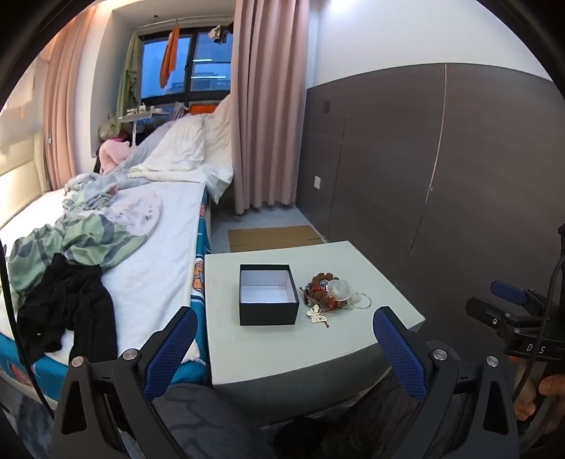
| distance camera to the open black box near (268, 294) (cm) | 45.4 |
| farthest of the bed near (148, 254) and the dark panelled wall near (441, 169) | dark panelled wall |
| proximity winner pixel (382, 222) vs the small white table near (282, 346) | small white table near (282, 346) |
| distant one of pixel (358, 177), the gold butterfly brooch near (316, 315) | pixel (358, 177) |
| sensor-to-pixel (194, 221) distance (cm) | 73.7 |
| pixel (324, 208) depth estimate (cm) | 160.1 |
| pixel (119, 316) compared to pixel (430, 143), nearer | pixel (119, 316) |
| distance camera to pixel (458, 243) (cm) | 59.5 |
